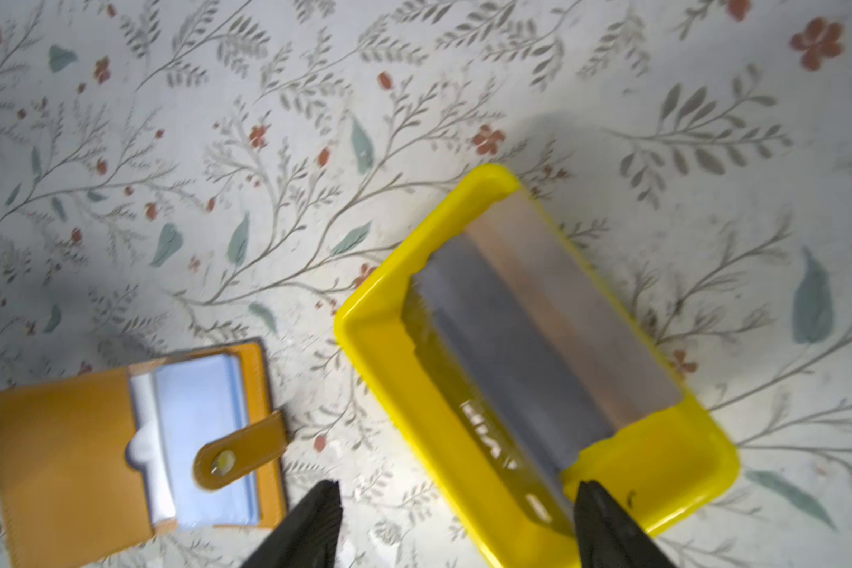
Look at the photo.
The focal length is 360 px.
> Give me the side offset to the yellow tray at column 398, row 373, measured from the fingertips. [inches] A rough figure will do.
1 inch to the left
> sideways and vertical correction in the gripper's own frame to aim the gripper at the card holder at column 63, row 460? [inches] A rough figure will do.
9 inches to the left, 3 inches down
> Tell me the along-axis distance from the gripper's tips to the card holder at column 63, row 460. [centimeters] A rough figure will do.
8 centimeters
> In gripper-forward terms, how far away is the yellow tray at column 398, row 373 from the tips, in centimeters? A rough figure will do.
7 centimeters
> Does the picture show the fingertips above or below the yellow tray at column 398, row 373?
below
